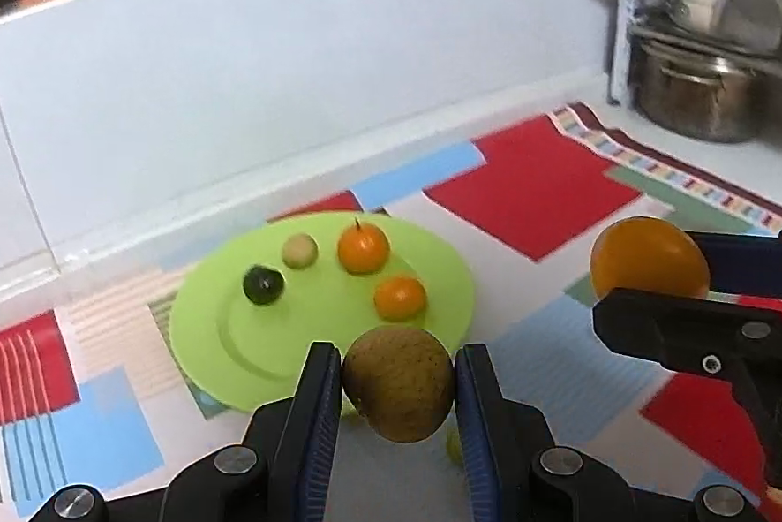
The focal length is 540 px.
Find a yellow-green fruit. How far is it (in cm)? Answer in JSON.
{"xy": [395, 369], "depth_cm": 11.3}
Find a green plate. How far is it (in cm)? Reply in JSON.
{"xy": [244, 353], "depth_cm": 35.0}
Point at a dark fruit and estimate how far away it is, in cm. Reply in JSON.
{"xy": [263, 285], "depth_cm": 38.5}
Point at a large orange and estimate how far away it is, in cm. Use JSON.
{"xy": [646, 253], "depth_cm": 13.5}
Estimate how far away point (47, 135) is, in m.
0.341
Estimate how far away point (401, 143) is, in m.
0.537
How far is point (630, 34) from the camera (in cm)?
65.4
